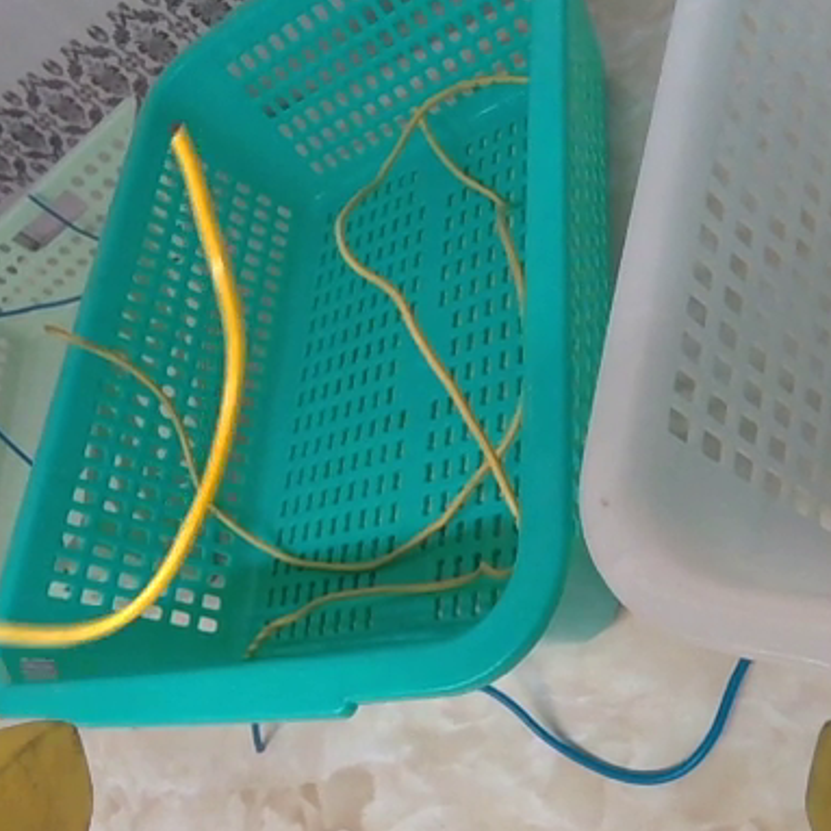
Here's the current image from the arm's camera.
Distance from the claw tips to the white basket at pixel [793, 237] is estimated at 20.4 centimetres.
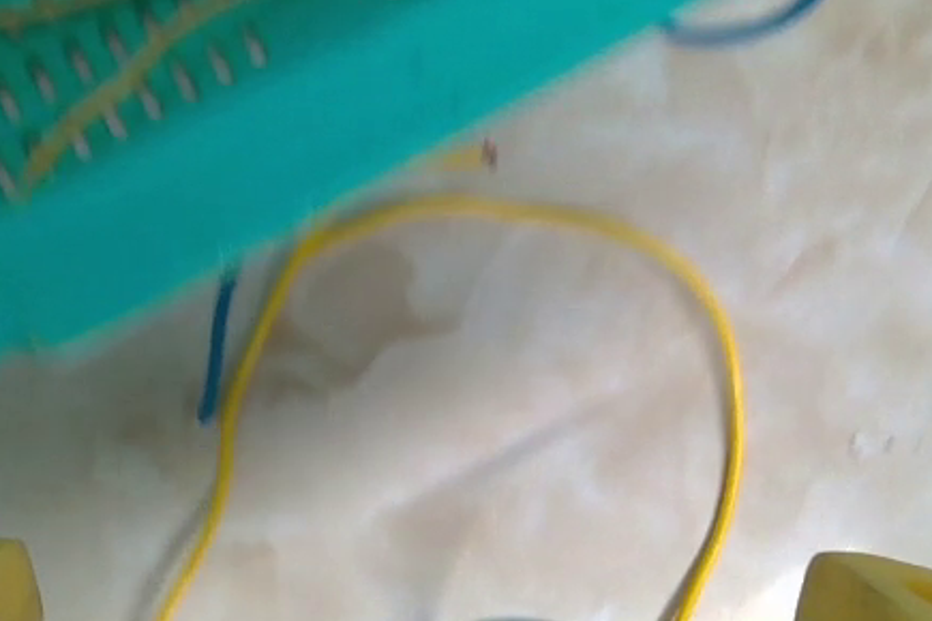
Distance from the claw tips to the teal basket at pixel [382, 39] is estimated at 6.0 centimetres.
